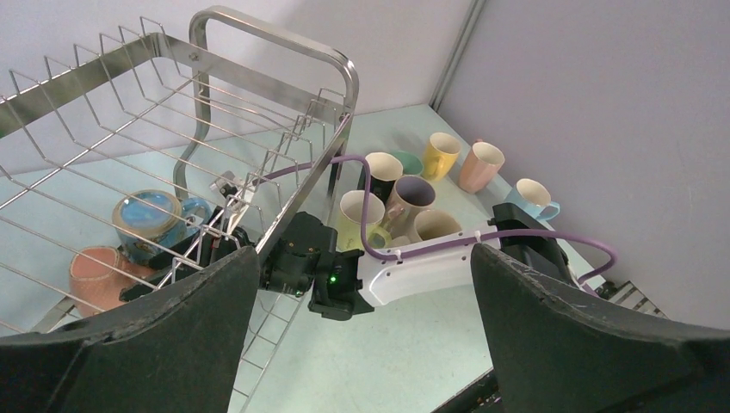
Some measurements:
If the image is rotated 180 degrees, which side of the light blue cup near (528, 195) does the green cup near (411, 163) end up on: left or right?
right
If a spotlight crossed the photo starting at the right edge, would it light the light blue cup near (528, 195) after or before lighting the centre?
before
Would pulling the beige cup near (485, 158) to the right bring it closer to the centre of the photo?
no
Sorting the image centre and the beige cup near (485, 158) by x descending, which comes first, the centre or the object?
the object
